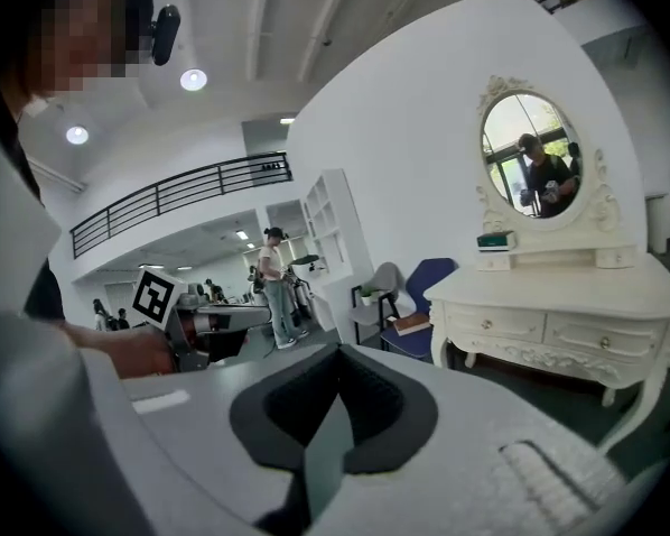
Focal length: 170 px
Which one is more distant from the lens: the point at [270, 182] or the point at [229, 293]? Tell me briefly.
It would be the point at [229, 293].
farther from camera: the point at [471, 359] than the point at [242, 204]? True or false?
false
How much distance separates the camera from the point at [426, 304]? Tell me briefly.
Approximately 3.5 feet.
How far away does the point at [315, 284] sit from the point where this was shot? Tell me briefly.
6.0 feet.
Range to the point at [360, 282]? Tell me briefly.
The point at [360, 282] sits about 5.5 feet away.
